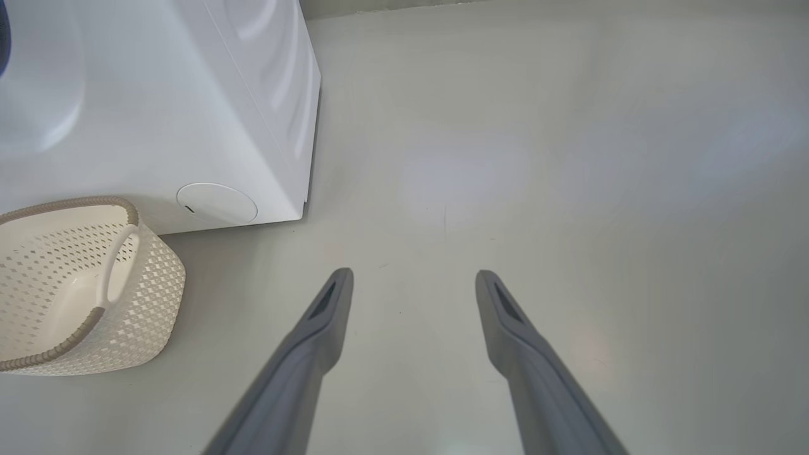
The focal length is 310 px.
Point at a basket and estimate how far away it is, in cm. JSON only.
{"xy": [91, 272], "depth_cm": 49.4}
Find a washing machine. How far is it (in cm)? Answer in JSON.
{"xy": [161, 89], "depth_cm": 28.9}
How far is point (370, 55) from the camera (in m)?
0.75
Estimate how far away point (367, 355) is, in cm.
39.5
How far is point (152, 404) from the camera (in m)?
0.39
